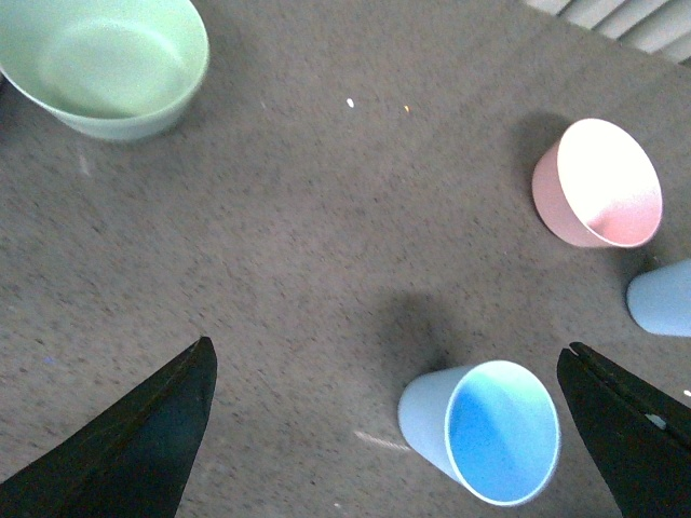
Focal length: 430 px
Please tell me the depth of point column 510, row 422 as seen from the camera.
=> It's roughly 26.8 centimetres from the lens.
I need to know if point column 156, row 94 is closer than 20 centimetres to the camera. Reply YES or NO.
=> NO
Please tell me whether point column 649, row 66 or point column 408, row 421 is farther from the camera.
=> point column 649, row 66
